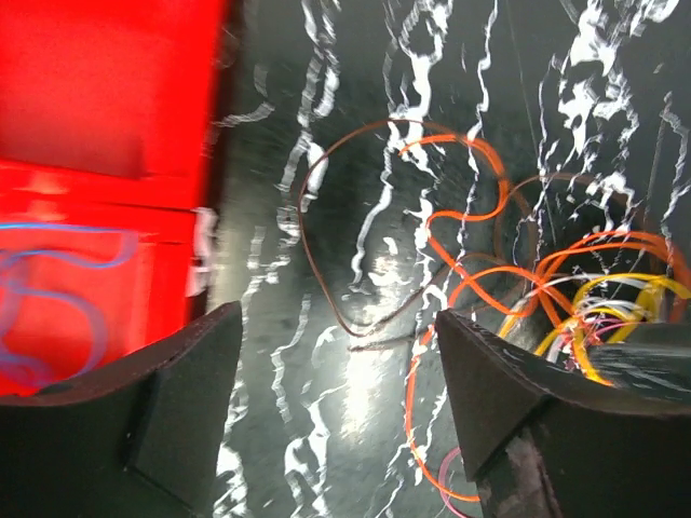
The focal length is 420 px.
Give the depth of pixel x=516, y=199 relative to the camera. 10.0 inches.
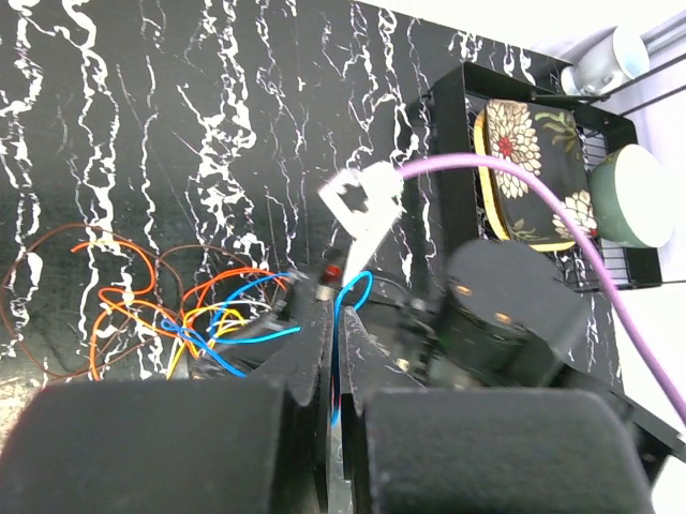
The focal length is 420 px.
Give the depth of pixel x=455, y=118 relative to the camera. 19.7 inches.
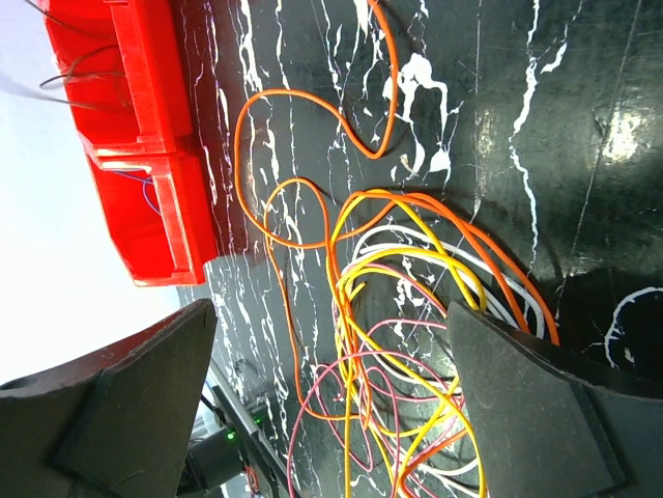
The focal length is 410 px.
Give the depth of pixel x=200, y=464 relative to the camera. 19.9 inches.
